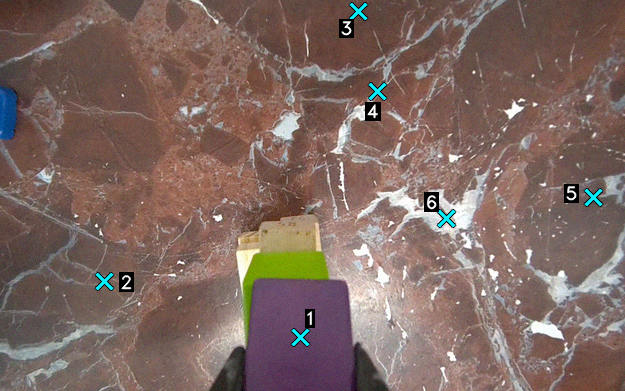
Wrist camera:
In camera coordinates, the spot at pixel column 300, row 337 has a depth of 3.3 inches.
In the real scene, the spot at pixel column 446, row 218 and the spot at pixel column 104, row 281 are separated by 10.0 inches, point to point.
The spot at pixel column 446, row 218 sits 8.8 inches from the camera.
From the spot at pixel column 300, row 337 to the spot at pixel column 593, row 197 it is 10.0 inches.
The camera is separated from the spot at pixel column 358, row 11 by 7.8 inches.
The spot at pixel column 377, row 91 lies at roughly 8.2 inches from the camera.
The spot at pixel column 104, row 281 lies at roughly 8.4 inches from the camera.
